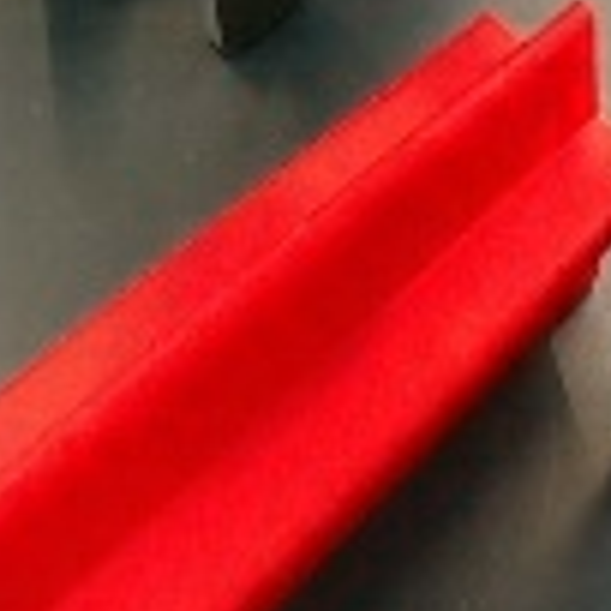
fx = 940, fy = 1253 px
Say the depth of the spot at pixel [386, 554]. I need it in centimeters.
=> Roughly 12.3 centimeters from the viewpoint.
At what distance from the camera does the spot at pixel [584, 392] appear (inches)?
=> Roughly 5.3 inches from the viewpoint.
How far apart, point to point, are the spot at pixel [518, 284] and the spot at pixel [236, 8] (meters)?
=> The distance is about 0.073 meters.
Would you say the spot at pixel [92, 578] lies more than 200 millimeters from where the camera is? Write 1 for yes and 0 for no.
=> 0
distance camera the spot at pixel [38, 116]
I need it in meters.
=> Estimated at 0.163 meters.
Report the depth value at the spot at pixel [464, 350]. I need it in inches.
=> Somewhere near 4.4 inches.
